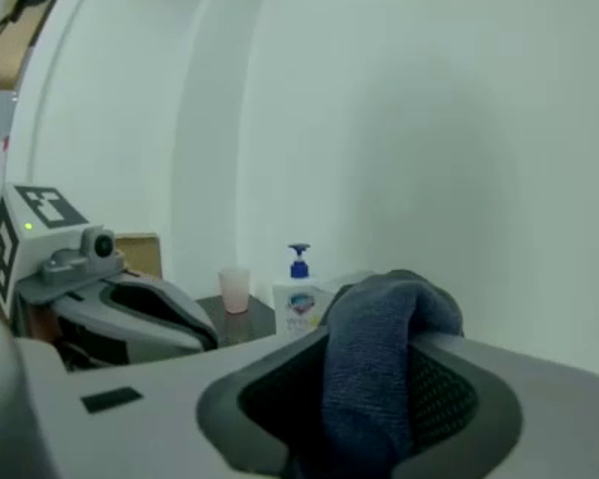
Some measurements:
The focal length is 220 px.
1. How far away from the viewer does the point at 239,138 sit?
720 millimeters
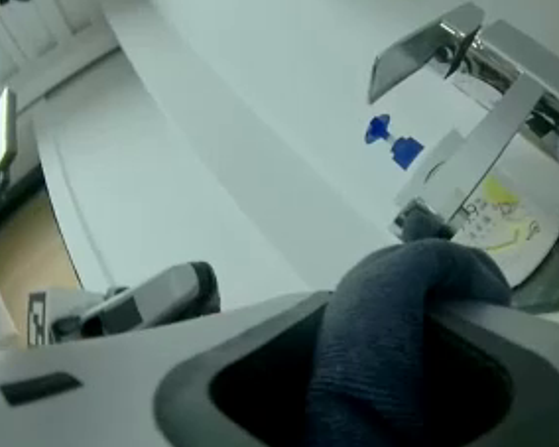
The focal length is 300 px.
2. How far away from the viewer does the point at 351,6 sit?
271 millimeters
